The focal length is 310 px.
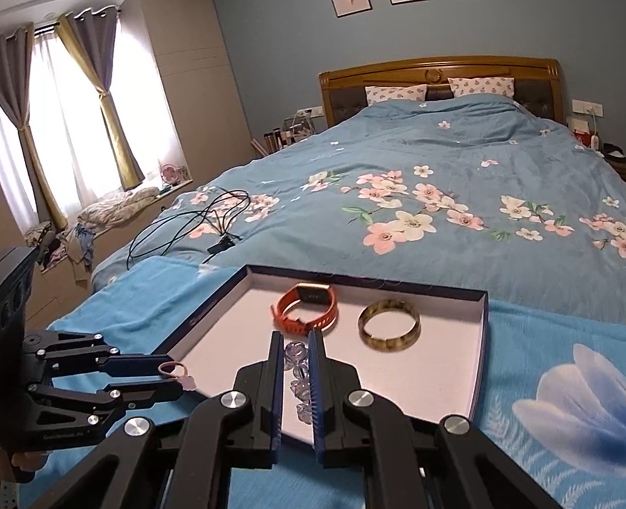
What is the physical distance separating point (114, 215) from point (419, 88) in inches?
90.22

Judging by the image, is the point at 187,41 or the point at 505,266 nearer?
the point at 505,266

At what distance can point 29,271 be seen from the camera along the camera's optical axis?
0.494 ft

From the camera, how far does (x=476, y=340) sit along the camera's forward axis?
0.254 meters

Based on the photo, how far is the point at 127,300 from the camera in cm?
44.9

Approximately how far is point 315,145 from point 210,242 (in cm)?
94.0

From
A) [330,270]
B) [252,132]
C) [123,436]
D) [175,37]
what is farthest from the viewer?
[252,132]

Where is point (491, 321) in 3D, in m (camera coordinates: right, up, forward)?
(0.176, -0.063, 0.263)

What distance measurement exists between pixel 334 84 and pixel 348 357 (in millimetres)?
2362

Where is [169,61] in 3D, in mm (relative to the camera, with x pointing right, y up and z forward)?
(-1167, 1634, 2038)

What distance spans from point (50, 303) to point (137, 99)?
1805 mm

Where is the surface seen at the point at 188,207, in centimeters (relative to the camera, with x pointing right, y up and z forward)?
(-46.7, 18.2, 110.5)

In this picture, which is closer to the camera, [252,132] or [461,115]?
[461,115]

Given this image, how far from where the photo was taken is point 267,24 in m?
2.155

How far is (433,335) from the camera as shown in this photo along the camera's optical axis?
0.274 m

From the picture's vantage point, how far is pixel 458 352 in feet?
0.818

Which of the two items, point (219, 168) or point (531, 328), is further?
point (219, 168)

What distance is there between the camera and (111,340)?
0.356 meters

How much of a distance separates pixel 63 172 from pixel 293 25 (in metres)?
2.200

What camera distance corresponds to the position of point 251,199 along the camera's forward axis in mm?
1082

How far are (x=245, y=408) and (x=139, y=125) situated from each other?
2.843 meters

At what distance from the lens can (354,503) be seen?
0.518ft

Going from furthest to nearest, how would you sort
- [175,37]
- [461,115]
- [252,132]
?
1. [252,132]
2. [175,37]
3. [461,115]
